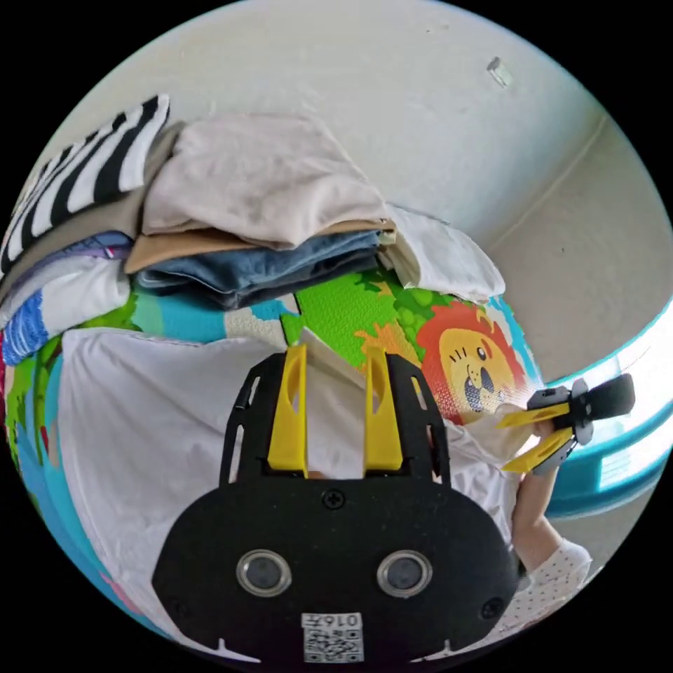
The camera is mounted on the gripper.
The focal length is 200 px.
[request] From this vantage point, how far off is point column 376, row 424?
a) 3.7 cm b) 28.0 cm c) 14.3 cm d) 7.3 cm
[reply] d
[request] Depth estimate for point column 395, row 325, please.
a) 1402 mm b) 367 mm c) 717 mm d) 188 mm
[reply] b
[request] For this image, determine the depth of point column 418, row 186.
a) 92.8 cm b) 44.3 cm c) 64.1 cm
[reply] c
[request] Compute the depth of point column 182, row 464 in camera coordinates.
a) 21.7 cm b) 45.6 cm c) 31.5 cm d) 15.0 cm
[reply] d
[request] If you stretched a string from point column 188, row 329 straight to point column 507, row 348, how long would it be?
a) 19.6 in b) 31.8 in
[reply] b
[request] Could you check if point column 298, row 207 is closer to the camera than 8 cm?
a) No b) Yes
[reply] a
